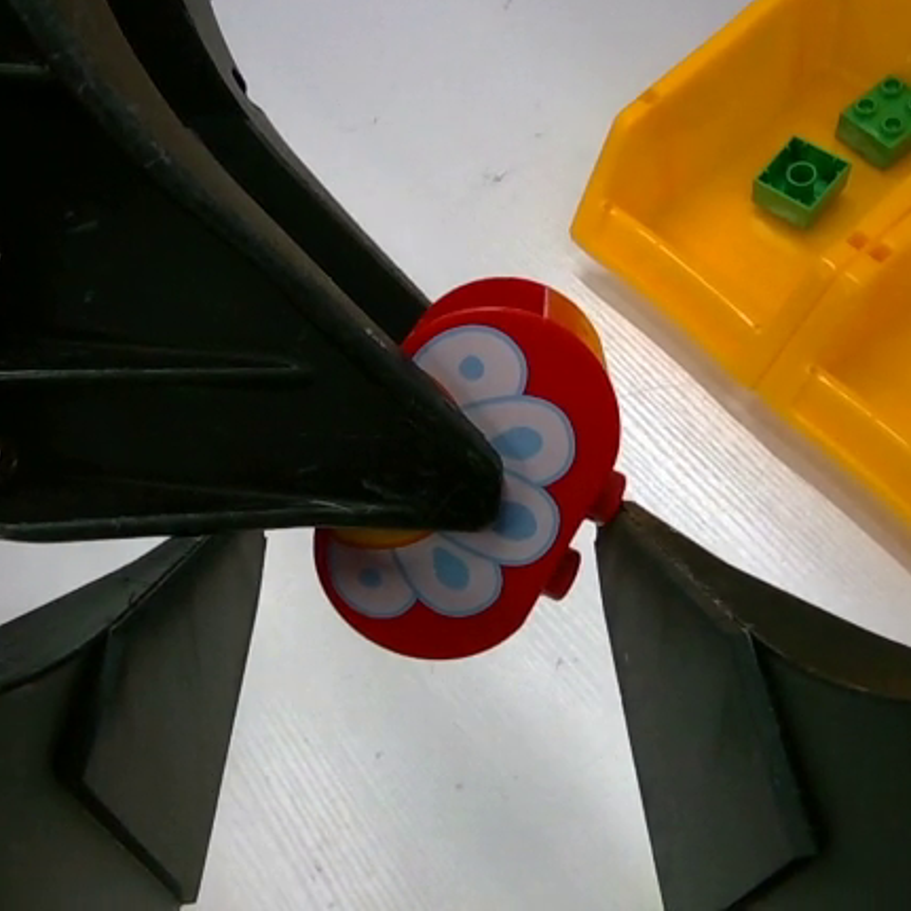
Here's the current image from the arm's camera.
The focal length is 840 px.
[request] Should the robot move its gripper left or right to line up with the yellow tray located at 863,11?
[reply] right
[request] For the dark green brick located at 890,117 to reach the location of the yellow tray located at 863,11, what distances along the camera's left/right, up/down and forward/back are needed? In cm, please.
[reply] left by 1.4 centimetres, up by 4.8 centimetres and back by 0.3 centimetres
